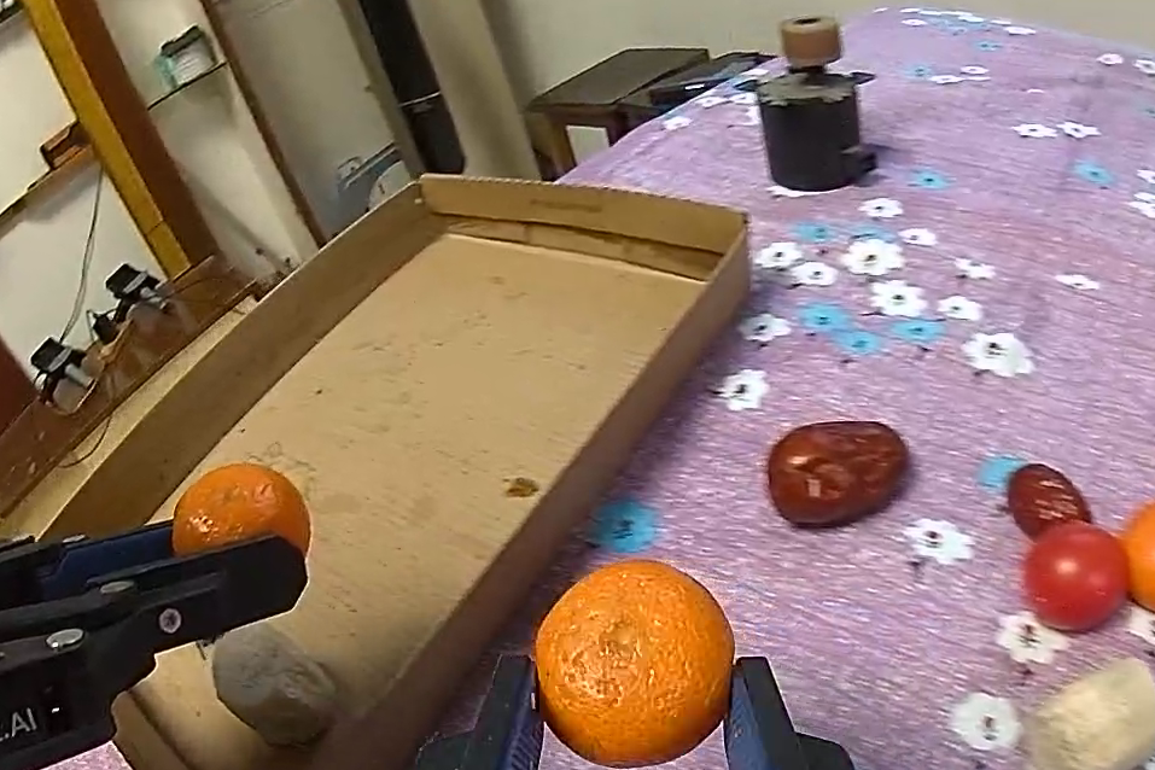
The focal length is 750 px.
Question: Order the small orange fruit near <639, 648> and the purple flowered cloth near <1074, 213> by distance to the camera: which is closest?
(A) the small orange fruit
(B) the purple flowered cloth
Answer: (A) the small orange fruit

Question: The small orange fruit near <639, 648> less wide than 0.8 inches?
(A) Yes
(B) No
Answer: (B) No

